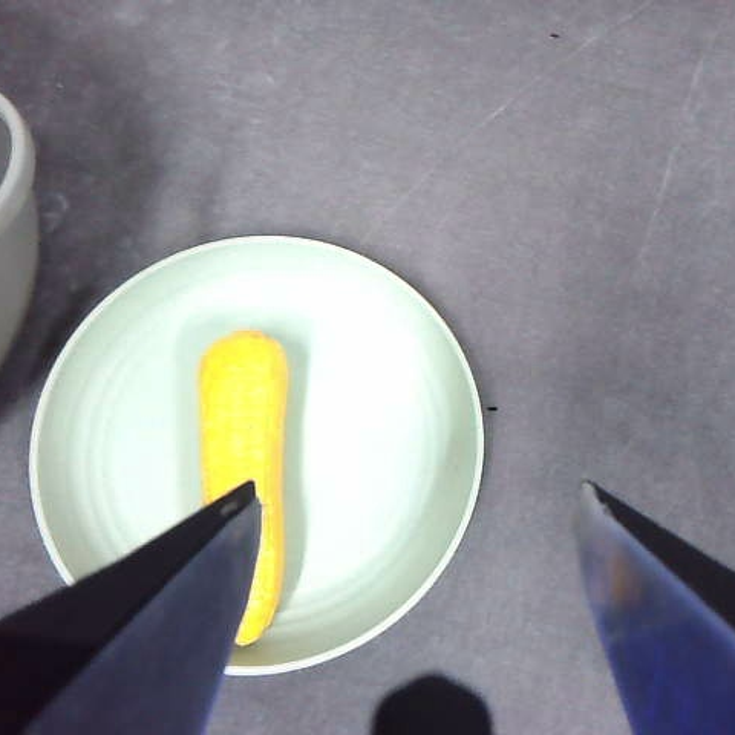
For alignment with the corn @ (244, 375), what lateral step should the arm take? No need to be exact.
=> 3 in left
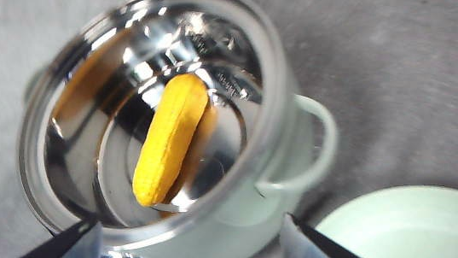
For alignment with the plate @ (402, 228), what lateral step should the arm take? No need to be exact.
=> 7 in right
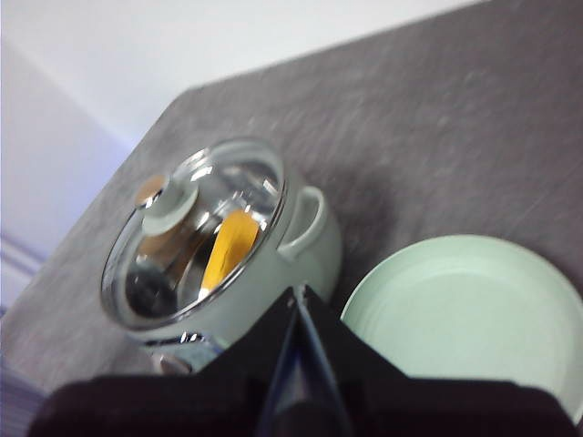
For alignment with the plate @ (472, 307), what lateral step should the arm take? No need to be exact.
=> 6 in right
